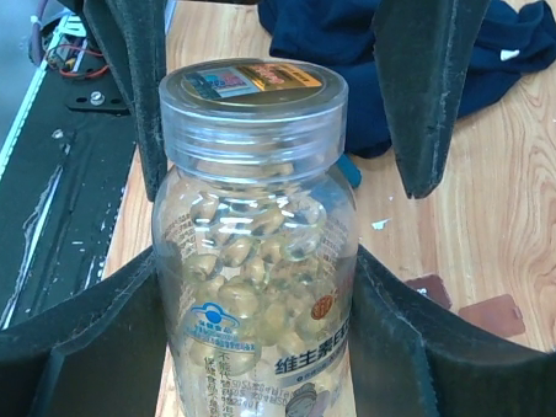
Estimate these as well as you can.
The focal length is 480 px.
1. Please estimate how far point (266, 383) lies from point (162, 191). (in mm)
50
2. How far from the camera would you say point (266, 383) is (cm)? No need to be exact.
11
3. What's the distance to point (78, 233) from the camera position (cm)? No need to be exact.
41
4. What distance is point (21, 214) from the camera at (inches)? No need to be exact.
16
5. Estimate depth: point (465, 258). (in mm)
387
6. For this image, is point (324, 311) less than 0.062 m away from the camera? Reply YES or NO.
NO
